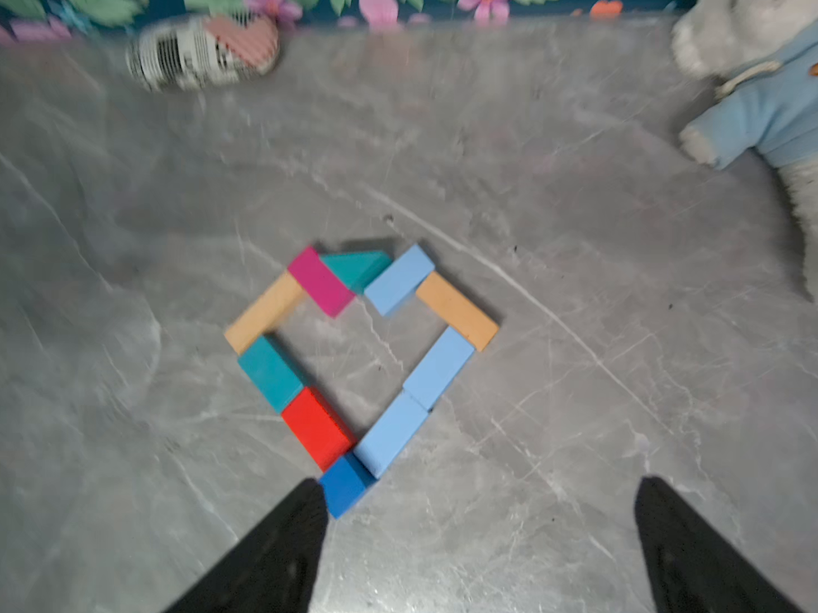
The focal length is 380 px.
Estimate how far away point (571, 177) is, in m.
0.352
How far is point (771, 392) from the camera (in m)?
0.294
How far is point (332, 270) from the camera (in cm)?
33.0
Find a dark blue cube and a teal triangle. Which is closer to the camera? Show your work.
Dark blue cube: at (345, 484), depth ≈ 28.2 cm
Teal triangle: at (356, 266), depth ≈ 32.3 cm
Comparison: 28.2 < 32.3
Answer: dark blue cube
